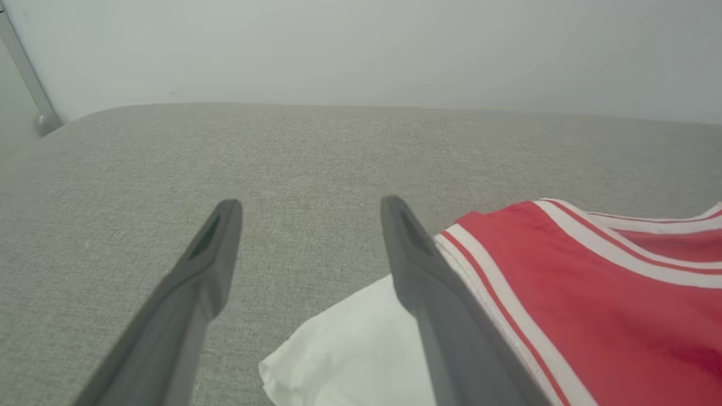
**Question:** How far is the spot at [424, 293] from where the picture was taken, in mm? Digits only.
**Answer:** 78

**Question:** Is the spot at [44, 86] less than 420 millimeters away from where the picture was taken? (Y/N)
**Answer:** N

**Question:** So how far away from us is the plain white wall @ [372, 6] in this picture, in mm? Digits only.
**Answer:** 516

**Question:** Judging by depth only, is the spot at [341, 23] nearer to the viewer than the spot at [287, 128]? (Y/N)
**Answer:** N

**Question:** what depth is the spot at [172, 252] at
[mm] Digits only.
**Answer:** 218

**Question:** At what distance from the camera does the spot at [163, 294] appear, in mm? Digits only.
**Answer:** 69

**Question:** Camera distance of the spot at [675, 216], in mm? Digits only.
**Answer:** 263

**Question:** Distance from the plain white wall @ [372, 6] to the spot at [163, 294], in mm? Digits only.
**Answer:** 550

